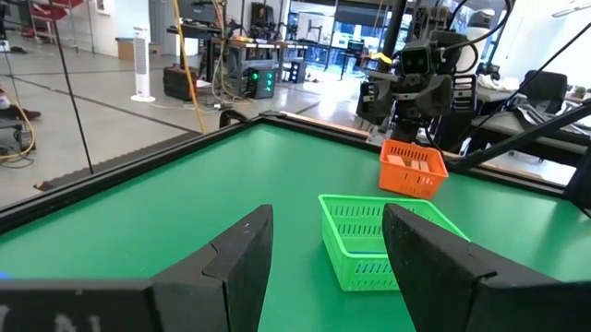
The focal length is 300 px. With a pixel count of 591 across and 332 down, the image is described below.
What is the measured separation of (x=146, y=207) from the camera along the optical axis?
38.8cm

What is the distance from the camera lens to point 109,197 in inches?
15.48

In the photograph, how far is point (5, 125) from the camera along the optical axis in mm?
2172

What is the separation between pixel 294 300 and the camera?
285 mm

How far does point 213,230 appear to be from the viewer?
0.363 meters

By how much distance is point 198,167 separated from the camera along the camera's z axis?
20.17 inches

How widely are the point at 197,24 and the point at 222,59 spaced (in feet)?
1.520

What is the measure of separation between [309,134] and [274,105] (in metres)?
3.108

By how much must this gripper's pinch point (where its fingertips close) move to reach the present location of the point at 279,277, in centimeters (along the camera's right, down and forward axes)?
(-2.9, 9.3, 20.0)

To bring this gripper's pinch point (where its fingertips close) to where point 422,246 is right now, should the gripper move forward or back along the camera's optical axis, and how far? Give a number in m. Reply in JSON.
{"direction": "back", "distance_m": 0.033}

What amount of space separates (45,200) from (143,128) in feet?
8.882

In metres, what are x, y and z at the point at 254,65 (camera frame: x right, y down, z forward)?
(-0.579, -1.372, 3.968)

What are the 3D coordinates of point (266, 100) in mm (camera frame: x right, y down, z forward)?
(-431, -943, 4087)

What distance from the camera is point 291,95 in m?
4.168

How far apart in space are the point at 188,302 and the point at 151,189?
43.1 cm

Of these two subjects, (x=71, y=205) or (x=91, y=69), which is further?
(x=91, y=69)

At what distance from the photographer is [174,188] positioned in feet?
1.441

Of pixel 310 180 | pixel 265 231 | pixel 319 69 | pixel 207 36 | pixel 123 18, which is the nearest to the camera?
pixel 265 231

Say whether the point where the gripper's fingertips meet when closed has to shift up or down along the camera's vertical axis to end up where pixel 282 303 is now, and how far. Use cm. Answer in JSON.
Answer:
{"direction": "down", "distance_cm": 10.7}

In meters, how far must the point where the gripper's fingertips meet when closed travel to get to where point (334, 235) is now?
0.191

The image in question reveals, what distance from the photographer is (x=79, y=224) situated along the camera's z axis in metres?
0.337

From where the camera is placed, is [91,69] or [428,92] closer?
[428,92]

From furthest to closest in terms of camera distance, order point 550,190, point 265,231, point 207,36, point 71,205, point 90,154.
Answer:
1. point 207,36
2. point 90,154
3. point 550,190
4. point 71,205
5. point 265,231

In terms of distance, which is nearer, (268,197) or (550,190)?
(268,197)

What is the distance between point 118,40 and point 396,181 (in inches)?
239.20

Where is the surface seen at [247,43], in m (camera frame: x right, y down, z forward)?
(-0.630, -1.550, 3.684)

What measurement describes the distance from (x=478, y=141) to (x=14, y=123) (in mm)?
3038
